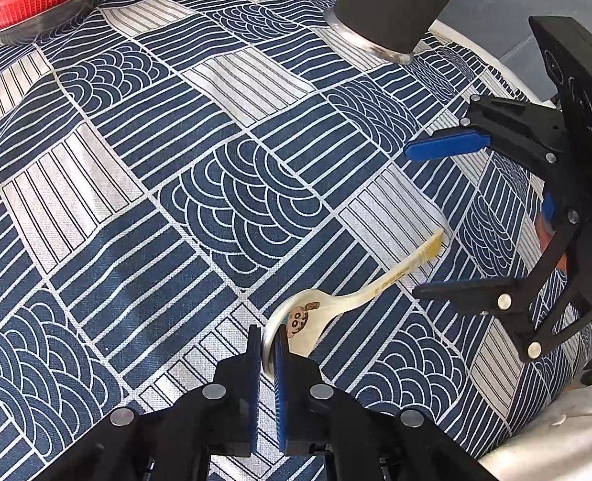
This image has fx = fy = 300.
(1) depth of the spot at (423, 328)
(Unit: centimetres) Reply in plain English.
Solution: About 17.1 centimeters.
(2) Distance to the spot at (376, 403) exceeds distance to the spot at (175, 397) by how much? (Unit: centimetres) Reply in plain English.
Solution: It's 3.1 centimeters deeper.
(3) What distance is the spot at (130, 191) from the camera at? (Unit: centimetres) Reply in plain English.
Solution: I'd say 14.1 centimeters.
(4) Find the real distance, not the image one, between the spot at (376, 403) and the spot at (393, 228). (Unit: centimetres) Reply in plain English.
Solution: roughly 11.0 centimeters
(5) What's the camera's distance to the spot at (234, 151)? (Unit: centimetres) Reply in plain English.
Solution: Roughly 16.8 centimeters from the viewpoint.
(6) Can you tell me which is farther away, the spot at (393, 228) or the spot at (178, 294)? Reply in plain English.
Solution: Probably the spot at (393, 228).
